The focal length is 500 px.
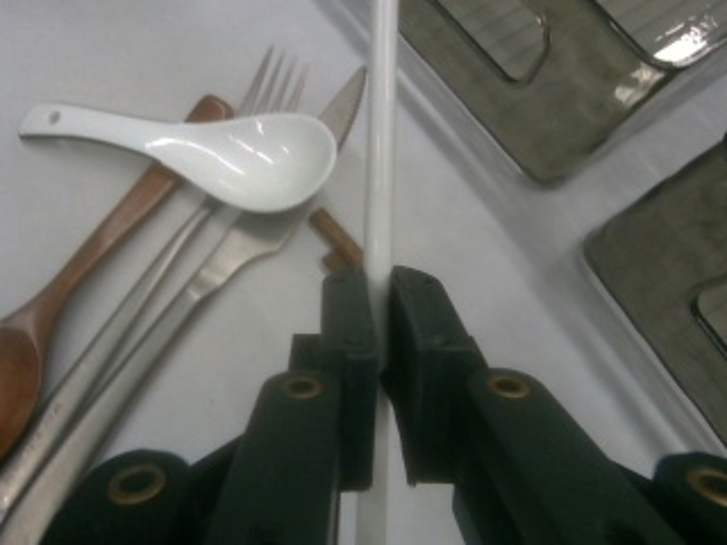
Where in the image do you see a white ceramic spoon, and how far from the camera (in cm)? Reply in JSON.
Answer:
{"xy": [194, 141], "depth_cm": 18.9}

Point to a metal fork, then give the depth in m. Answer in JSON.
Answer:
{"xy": [162, 264], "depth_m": 0.183}

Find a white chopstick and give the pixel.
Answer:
[380, 137]

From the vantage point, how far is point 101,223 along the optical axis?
0.590ft

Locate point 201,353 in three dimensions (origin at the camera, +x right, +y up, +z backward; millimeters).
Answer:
(-60, -30, -179)

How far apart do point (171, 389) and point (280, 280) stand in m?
0.056

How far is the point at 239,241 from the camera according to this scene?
0.624 ft

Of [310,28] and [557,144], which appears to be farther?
[310,28]

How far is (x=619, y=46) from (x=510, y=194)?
7.5 cm

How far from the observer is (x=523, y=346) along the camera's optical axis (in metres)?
0.193

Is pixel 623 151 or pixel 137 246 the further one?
pixel 623 151

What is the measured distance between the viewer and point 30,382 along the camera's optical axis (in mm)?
158

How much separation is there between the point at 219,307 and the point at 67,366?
0.189ft

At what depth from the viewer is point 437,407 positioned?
6.9cm

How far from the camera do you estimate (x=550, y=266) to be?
20.4 centimetres

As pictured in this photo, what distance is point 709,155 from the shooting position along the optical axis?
141 mm

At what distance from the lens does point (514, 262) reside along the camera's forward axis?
20.3cm

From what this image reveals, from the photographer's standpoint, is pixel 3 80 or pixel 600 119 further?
pixel 3 80

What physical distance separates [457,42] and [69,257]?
175mm

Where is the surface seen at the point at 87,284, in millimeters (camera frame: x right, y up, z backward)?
(-104, -5, -180)
